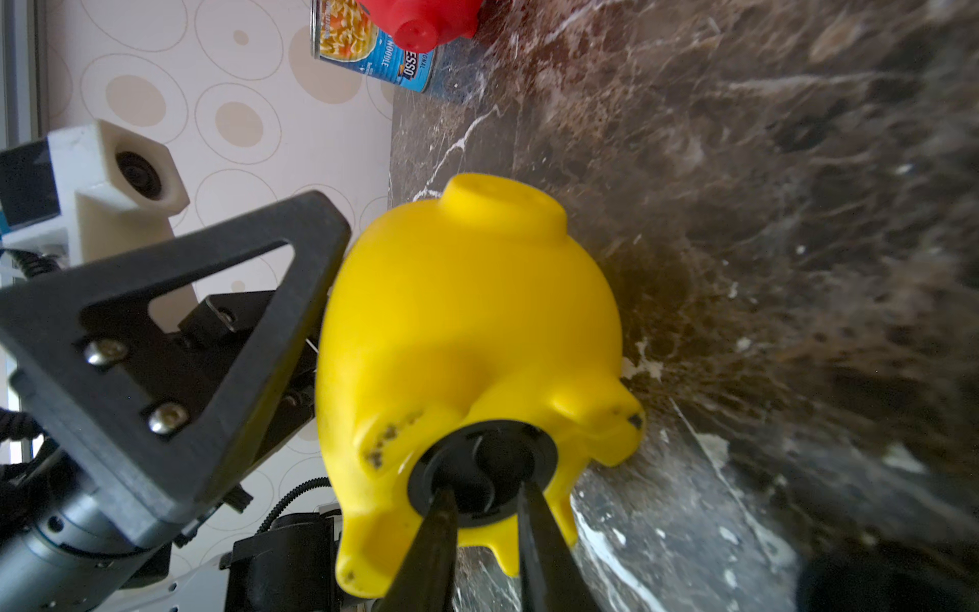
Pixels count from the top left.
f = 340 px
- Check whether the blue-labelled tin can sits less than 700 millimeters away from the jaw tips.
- yes
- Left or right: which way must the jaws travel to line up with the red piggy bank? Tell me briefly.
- Left, I think.
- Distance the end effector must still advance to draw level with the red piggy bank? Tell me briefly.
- Roughly 192 millimeters ahead of the tips.
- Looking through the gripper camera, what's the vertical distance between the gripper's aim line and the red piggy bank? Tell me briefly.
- The red piggy bank is 137 millimeters up.
